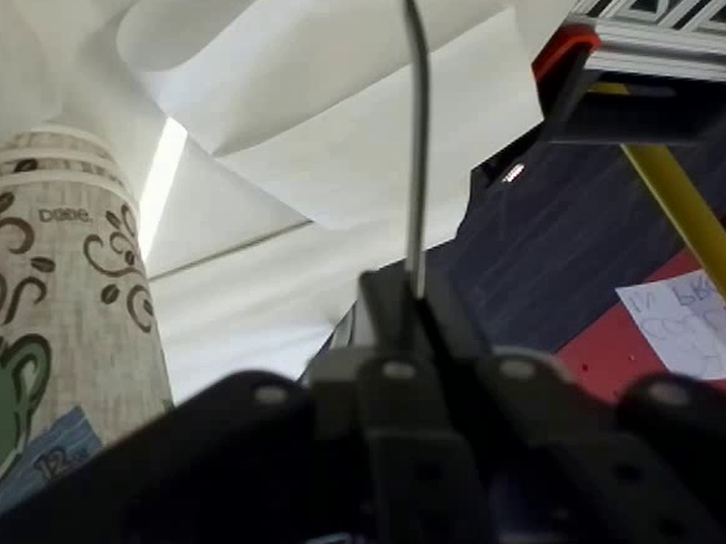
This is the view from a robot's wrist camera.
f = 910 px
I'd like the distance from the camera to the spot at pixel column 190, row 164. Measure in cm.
34.8 centimeters.

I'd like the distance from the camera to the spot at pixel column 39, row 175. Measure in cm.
28.1 centimeters.

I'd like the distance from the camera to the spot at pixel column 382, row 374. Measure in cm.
12.9 centimeters.

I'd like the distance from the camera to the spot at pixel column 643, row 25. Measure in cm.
52.2 centimeters.

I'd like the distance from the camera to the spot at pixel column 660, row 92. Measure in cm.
67.5 centimeters.

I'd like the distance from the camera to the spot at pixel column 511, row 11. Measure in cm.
32.4 centimeters.

